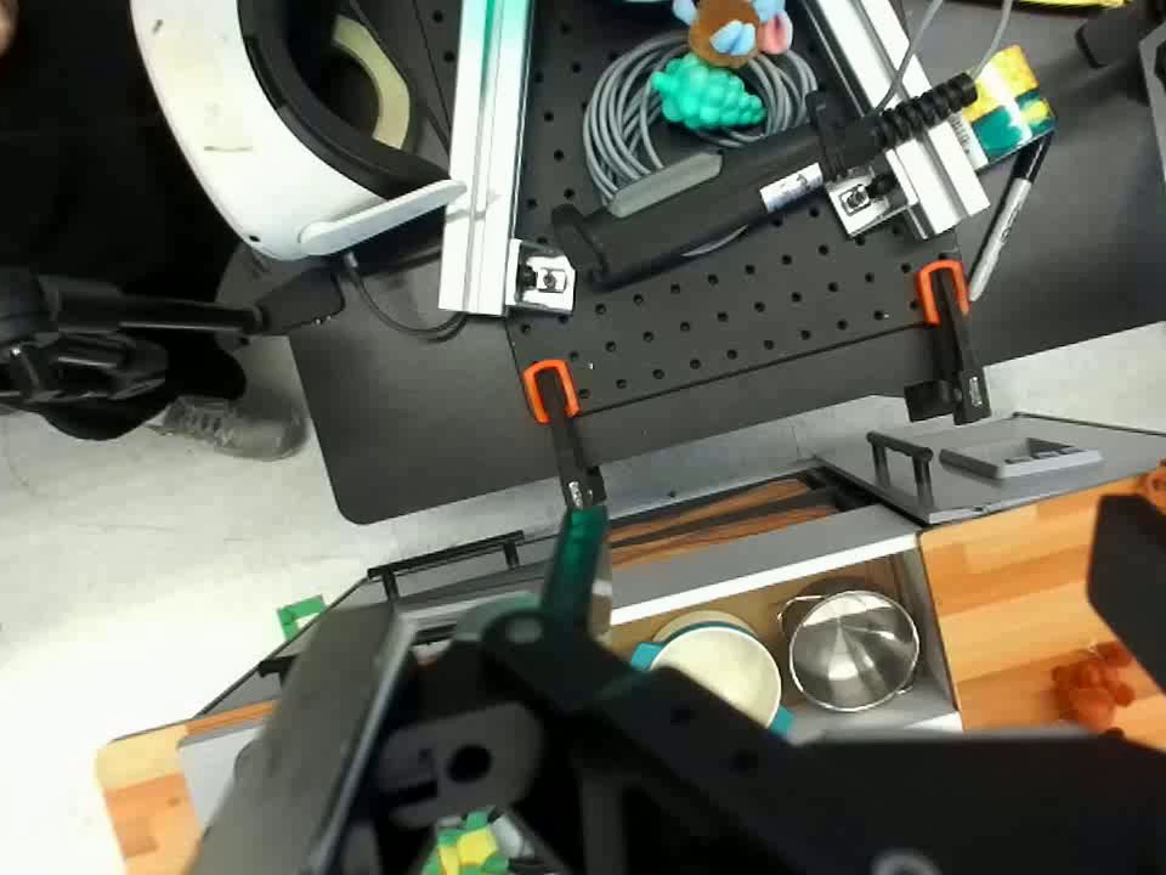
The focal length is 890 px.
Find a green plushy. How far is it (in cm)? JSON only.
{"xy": [706, 101], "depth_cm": 54.9}
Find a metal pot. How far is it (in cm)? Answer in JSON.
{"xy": [852, 636], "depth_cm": 84.3}
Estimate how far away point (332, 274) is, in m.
0.584
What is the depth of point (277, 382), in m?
1.286
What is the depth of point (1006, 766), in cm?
8.8
